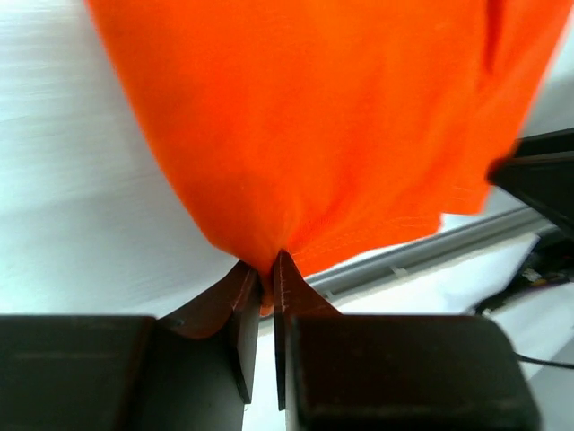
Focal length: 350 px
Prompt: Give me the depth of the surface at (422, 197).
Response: Around 20.4 cm.

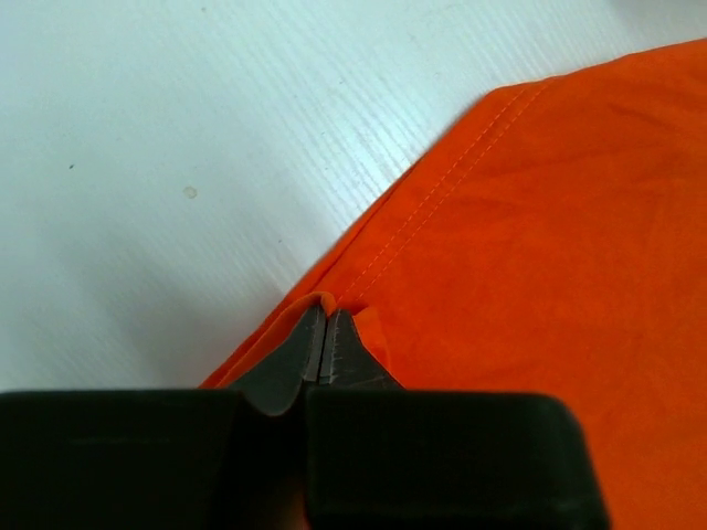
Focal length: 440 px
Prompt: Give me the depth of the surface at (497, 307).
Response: Around 19.7 cm.

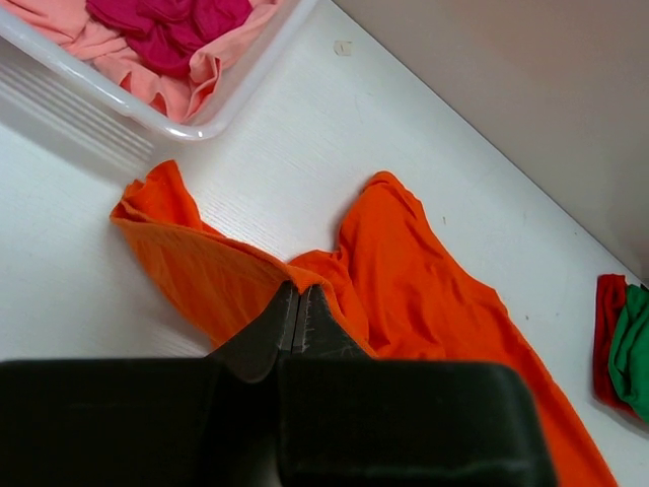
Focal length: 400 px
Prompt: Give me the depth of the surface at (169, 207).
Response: Around 36.9 cm.

